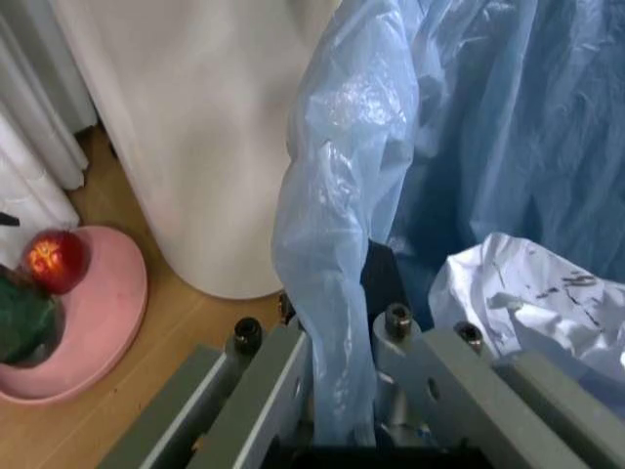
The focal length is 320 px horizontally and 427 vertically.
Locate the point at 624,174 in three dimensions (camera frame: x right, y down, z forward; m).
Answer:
(0.167, -0.024, 0.167)

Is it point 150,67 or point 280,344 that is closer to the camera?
point 280,344

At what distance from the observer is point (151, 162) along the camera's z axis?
341 mm

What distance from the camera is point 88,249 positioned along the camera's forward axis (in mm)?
506

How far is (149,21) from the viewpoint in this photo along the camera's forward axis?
23.5cm

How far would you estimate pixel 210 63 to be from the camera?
253mm

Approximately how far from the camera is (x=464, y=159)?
0.199 m

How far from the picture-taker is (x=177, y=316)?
486 mm

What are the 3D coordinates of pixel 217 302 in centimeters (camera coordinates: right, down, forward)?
(-14.7, 7.9, 50.1)

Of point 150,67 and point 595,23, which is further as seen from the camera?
point 150,67

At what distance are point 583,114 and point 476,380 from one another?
0.547 feet

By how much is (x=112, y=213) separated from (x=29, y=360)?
20.9cm

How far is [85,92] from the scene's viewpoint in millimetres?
601

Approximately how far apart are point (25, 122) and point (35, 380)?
0.273 m

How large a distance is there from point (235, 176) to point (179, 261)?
0.197 metres

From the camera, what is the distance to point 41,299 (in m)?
0.422

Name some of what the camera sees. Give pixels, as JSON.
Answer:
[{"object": "blue bag", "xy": [332, 254]}]

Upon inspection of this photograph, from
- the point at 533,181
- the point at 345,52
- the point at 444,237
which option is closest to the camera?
the point at 345,52
